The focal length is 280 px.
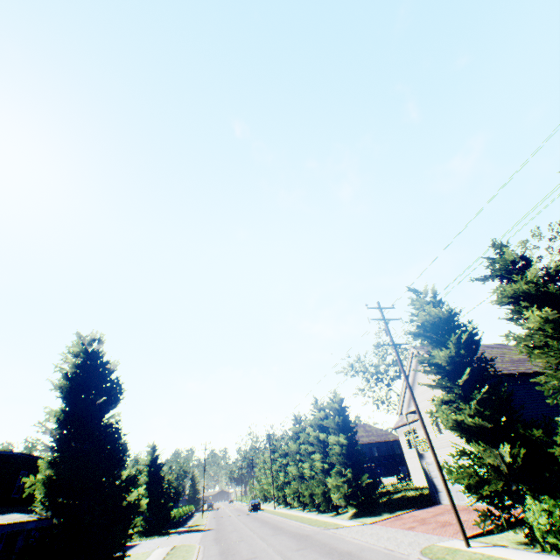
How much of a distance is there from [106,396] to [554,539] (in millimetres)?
23992

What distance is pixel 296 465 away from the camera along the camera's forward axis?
40312 mm

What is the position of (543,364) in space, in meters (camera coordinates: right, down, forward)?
(10.12, 3.24, 10.74)

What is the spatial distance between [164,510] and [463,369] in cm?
3919

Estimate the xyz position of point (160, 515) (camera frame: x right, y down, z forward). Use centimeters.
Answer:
(-1465, 2892, 3434)

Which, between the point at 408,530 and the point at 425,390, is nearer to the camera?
the point at 408,530

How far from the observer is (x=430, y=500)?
930 inches

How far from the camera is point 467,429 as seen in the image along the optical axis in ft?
43.9

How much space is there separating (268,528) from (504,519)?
73.8 feet

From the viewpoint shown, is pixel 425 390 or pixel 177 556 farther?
pixel 425 390

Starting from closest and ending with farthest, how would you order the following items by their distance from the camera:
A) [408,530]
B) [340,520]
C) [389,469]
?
[408,530] → [340,520] → [389,469]

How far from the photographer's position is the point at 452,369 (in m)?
14.6

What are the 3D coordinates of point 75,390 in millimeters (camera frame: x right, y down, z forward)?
(-14149, 7665, 19391)

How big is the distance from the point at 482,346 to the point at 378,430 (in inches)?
1778

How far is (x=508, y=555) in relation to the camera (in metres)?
9.96

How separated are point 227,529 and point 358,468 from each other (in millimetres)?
15331

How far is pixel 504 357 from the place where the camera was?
22734 millimetres

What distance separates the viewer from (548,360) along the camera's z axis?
400 inches

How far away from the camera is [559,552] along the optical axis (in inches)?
366

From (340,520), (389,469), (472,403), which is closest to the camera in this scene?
(472,403)

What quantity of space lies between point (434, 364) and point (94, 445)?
2079 centimetres

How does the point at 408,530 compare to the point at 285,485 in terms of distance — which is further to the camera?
the point at 285,485

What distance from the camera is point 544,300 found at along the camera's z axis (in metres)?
10.8
